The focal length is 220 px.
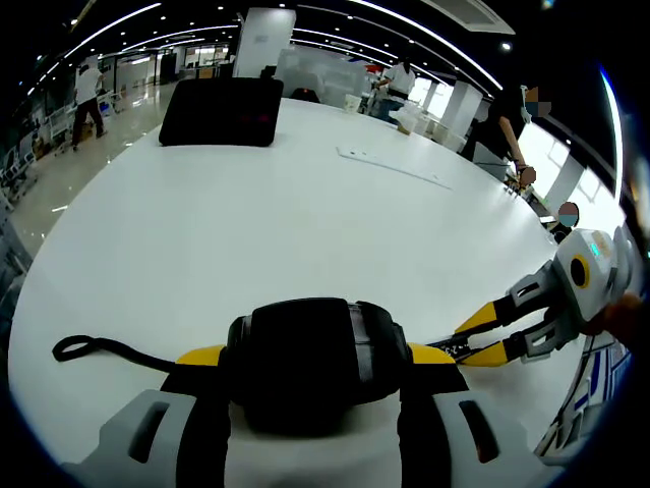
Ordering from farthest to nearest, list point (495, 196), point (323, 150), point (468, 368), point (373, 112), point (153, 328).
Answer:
point (373, 112)
point (495, 196)
point (323, 150)
point (468, 368)
point (153, 328)

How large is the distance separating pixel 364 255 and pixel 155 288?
8.29 inches

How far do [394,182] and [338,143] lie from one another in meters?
0.17

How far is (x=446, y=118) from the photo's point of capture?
4581 mm

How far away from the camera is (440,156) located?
76.4cm

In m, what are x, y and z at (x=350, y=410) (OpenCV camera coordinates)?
(0.019, 0.119, 0.121)

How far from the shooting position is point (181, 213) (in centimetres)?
20.5

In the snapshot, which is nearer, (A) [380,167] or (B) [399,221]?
(B) [399,221]

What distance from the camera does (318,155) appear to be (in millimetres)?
385

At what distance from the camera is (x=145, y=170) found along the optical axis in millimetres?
244

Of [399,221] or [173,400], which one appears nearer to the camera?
[173,400]

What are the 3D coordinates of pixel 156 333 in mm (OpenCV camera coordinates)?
(-129, 68, 116)

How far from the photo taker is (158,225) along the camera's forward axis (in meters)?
0.18

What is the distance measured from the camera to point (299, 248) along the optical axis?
214mm

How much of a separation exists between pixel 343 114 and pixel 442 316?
2.695 feet

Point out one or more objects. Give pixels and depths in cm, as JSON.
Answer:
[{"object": "case", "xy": [316, 351], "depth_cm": 6.6}]

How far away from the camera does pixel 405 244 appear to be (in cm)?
26.4

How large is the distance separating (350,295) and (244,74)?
537.0 centimetres
